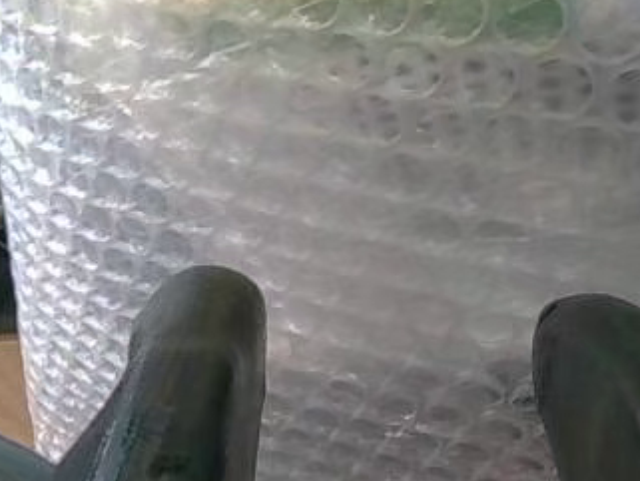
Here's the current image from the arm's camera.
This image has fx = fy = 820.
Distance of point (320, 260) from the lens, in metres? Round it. That's 0.14 m.
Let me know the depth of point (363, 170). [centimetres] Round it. It's roughly 13 cm from the lens.
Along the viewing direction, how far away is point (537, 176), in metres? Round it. It's 0.12 m away.
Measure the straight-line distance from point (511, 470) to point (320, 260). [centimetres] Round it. Roughly 6 cm in a straight line.
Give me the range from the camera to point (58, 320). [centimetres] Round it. It's roughly 20 cm from the lens.
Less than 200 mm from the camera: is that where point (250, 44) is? yes
